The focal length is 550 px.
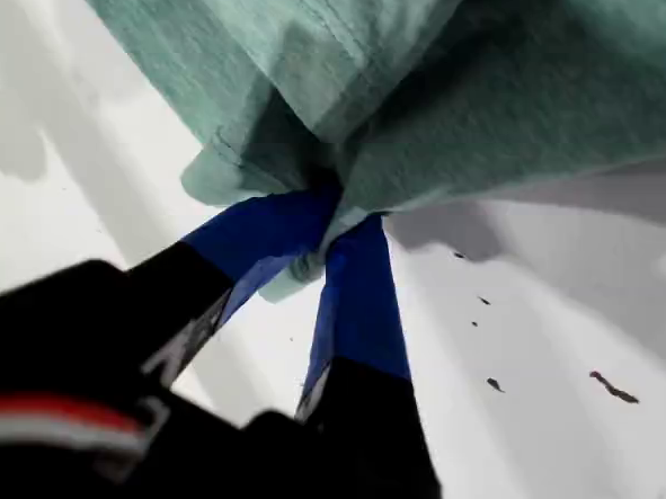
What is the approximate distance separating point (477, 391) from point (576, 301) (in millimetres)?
52

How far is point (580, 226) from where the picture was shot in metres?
0.138

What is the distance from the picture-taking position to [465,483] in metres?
0.209

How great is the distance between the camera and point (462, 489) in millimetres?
212

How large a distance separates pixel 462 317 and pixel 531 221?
4.4 centimetres

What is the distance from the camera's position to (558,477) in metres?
0.179

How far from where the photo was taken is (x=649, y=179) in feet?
0.405

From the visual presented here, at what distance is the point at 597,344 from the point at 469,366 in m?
0.044

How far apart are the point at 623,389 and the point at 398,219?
0.080 m

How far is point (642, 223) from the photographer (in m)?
0.127

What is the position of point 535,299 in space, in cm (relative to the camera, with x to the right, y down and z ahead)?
(5.8, 1.4, 15.7)

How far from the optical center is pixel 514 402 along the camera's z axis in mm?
177

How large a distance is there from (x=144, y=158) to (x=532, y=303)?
191 millimetres

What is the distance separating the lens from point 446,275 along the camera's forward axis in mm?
174

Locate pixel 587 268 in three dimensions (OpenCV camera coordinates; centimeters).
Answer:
(6.5, 0.5, 14.2)

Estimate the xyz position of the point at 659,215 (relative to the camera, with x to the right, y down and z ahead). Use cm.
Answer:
(7.3, -0.8, 12.4)

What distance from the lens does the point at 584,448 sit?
0.167m

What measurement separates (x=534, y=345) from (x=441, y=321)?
3.1cm

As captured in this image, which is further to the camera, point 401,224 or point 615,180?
point 401,224
